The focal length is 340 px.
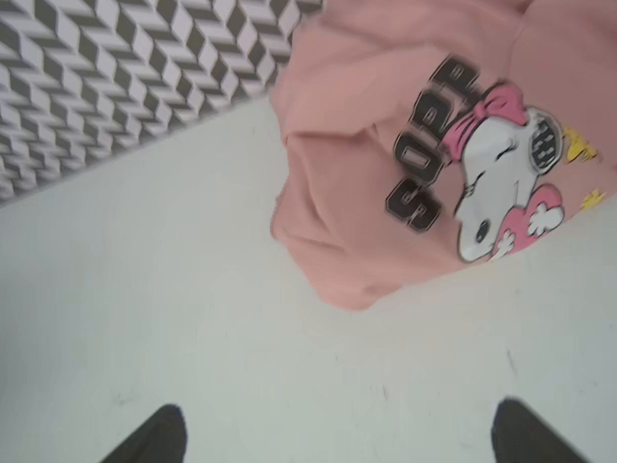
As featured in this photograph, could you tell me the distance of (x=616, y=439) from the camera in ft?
0.693

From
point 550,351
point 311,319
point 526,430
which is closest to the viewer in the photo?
point 526,430

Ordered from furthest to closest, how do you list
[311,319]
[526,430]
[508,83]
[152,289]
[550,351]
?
1. [152,289]
2. [311,319]
3. [550,351]
4. [508,83]
5. [526,430]

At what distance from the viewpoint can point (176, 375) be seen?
355 mm

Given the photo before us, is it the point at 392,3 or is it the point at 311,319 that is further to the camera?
the point at 311,319

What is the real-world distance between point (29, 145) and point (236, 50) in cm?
31.7

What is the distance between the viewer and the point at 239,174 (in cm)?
41.5

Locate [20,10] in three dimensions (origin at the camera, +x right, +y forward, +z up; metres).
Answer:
(-0.267, 0.321, 0.192)

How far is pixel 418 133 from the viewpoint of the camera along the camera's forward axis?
7.49 inches

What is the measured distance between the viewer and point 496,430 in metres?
0.090

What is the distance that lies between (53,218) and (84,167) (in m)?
0.094

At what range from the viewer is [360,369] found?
11.24 inches

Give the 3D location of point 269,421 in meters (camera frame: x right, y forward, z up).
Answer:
(-0.034, 0.301, -0.159)

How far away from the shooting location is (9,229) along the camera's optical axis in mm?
563

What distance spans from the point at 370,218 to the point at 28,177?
1.808 feet

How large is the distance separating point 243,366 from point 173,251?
0.542 feet

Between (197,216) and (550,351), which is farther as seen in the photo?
(197,216)

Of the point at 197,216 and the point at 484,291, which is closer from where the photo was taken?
the point at 484,291

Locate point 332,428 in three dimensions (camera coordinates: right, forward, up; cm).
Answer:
(2.0, 28.0, -15.3)

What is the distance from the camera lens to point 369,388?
278mm

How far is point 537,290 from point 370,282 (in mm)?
138

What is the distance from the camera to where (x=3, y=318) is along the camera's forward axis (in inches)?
19.93

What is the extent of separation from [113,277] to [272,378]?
0.858ft
